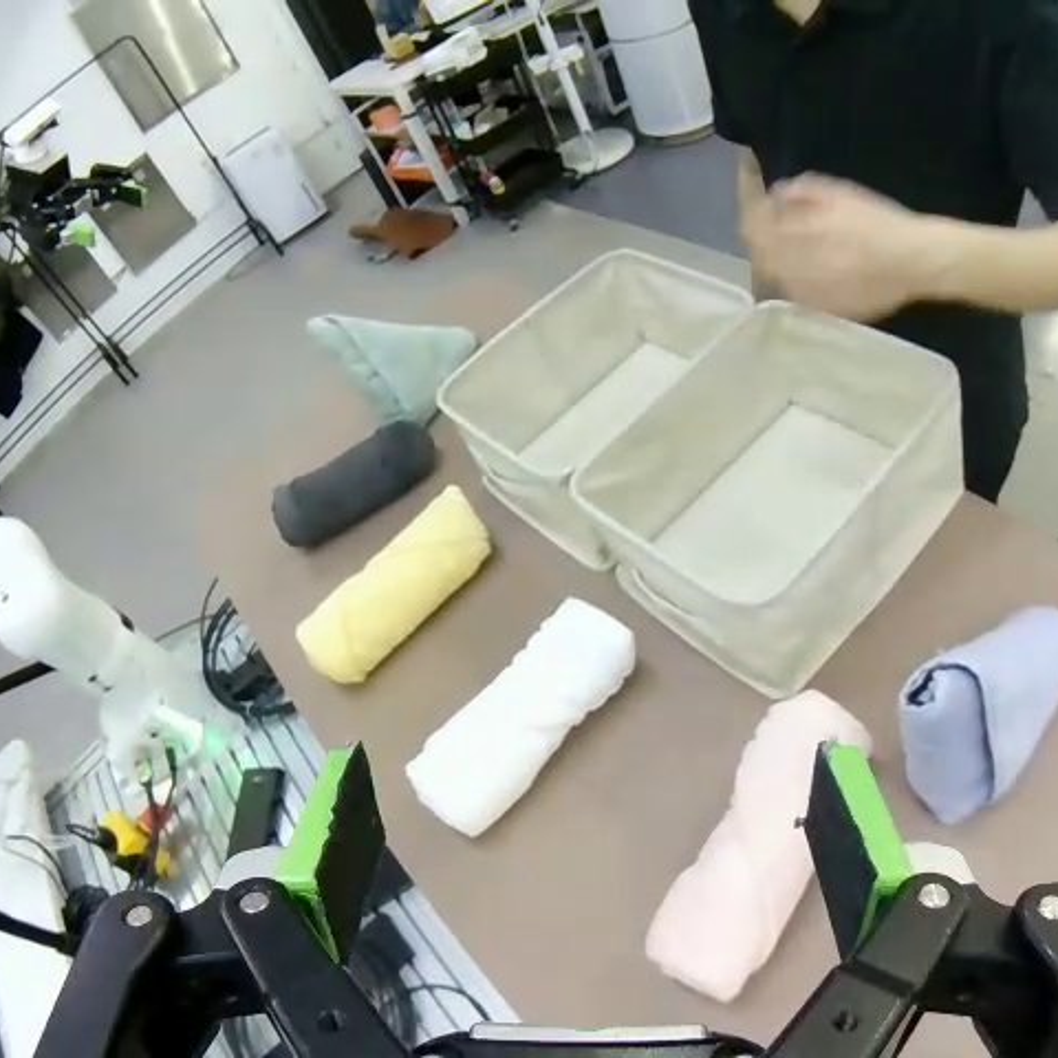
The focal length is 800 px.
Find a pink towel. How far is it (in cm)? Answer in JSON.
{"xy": [724, 913], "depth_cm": 48.7}
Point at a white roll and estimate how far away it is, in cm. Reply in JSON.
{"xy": [483, 759], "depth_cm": 61.6}
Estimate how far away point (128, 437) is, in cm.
331.4
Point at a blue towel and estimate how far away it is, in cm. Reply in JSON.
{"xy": [979, 706], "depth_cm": 43.1}
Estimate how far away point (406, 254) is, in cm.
327.1
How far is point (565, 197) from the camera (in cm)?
312.0
